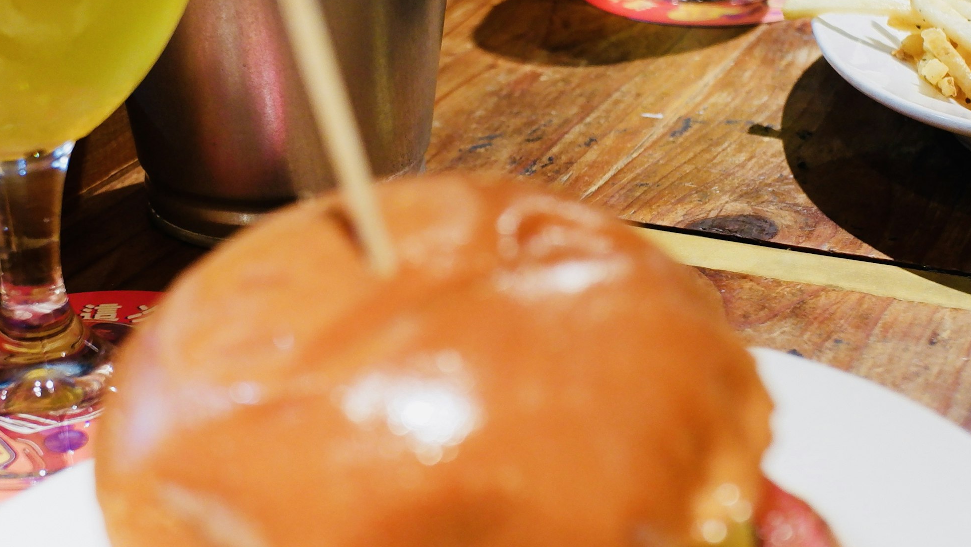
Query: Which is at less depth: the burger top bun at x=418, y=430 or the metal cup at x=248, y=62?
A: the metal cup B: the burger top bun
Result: B: the burger top bun
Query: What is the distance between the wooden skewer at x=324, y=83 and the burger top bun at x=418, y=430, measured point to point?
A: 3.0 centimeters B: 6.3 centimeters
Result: B: 6.3 centimeters
